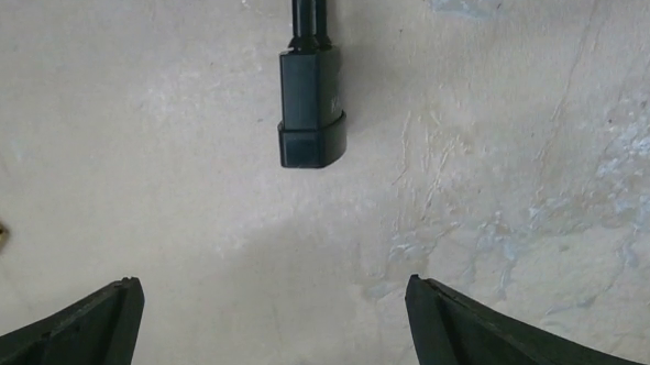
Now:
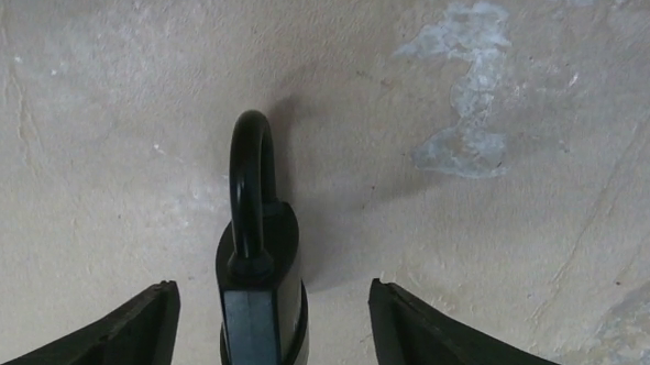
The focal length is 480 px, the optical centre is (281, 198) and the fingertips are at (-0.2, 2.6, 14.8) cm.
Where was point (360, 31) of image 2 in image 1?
out of view
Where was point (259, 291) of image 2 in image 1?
[307, 55]
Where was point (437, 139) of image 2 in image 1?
out of view
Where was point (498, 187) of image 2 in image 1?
[499, 27]
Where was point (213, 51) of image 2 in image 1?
out of view
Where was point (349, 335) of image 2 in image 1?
[381, 178]
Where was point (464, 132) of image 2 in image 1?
out of view
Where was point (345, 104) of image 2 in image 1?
out of view
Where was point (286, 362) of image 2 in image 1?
[324, 125]
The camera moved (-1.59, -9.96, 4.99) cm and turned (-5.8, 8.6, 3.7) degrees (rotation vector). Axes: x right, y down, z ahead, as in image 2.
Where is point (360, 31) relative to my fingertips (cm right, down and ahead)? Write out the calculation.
Match in image 1: out of view, so can't triangulate
Estimated depth: about 14.3 cm
Right of the camera = (x - centre x) * depth / focal length = (360 - 281) * 14.3 / 480 = 2.4 cm
Down from the camera = (y - centre y) * depth / focal length = (31 - 198) * 14.3 / 480 = -5.0 cm
From the fingertips = (right, down, depth) - fingertips = (2.4, -5.0, 14.3) - (-0.2, 2.6, 14.8) = (2.6, -7.6, -0.5) cm
Between the fingers? no
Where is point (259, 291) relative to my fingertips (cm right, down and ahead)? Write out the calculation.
Match in image 1: (307, 55)
Lens distortion: small
With the camera's turn undone = (307, 55) rotated by (5.8, -8.6, -3.7) degrees = (223, 0)
Disparity in y = 0 - 291 = -291 px
Pixels from centre = 0 - 198 = -198 px
Depth = (focal length * move down - pixels from centre * move ahead) / disparity = (480 * (-9.96) - (-198) * 4.99) / (-291) = (-4780.8 - (-988.02)) / (-291) = -3792.78 / (-291) = 13.0 cm
Right of the camera = (x - centre x) * depth / focal length = (259 - 281) * 13.0 / 480 = -0.6 cm
Down from the camera = (y - centre y) * depth / focal length = (291 - 198) * 13.0 / 480 = 2.5 cm
From the fingertips = (right, down, depth) - fingertips = (-0.6, 2.5, 13.0) - (-0.2, 2.6, 14.8) = (-0.4, -0.1, -1.8) cm
Between the fingers? maybe
